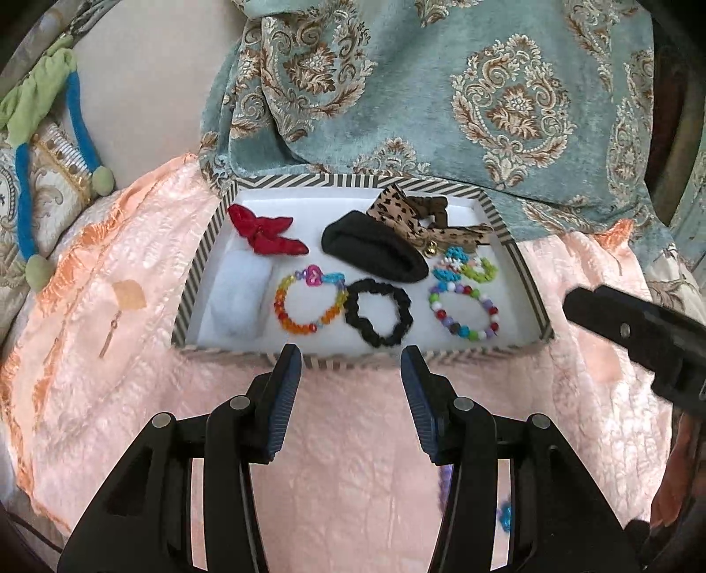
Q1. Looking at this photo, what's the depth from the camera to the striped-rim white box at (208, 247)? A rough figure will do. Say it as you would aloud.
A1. twenty-five centimetres

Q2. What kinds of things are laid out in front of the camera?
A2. Hair accessories and beaded bracelets

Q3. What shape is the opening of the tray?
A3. Roughly rectangular

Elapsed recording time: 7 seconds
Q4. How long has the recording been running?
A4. The recording has been running for 7 seconds.

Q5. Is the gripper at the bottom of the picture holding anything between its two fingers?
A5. No, nothing

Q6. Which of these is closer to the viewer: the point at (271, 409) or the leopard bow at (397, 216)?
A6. the point at (271, 409)

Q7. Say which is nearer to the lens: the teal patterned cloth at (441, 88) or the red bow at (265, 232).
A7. the red bow

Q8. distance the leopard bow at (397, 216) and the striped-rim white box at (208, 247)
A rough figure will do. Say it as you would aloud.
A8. twenty centimetres

